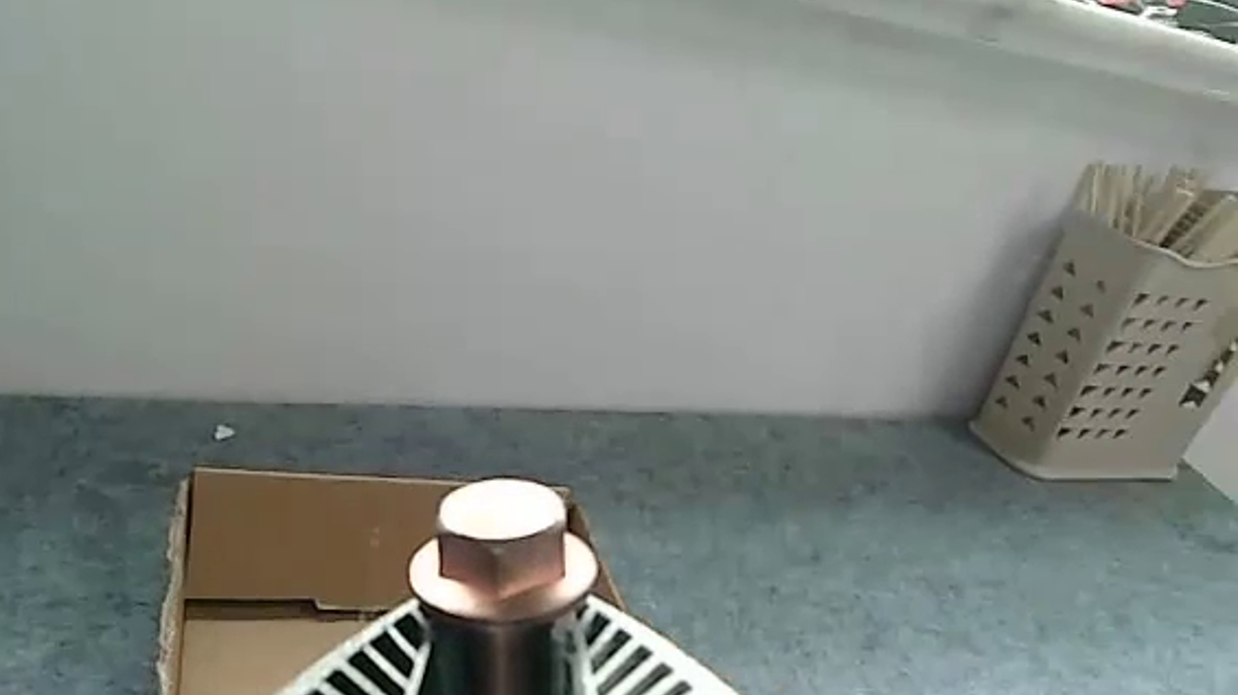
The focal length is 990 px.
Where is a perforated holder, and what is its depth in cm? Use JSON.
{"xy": [1118, 325], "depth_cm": 58.9}
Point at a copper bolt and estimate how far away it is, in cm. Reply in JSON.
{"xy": [505, 678], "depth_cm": 11.9}
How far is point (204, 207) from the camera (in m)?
0.453
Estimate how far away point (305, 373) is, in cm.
51.4
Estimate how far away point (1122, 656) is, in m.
0.489
